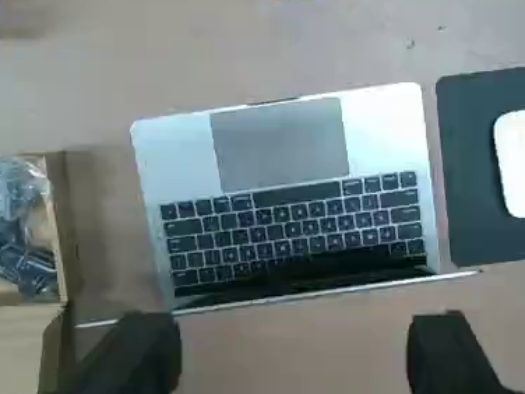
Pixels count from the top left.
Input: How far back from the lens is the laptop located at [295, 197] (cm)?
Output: 57.5 cm.
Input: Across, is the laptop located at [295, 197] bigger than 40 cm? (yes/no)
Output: No
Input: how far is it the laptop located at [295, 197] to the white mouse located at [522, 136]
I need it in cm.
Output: 24.4 cm
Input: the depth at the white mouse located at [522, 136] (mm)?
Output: 550 mm, roughly.
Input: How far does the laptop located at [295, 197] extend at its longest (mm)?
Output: That's around 306 mm.
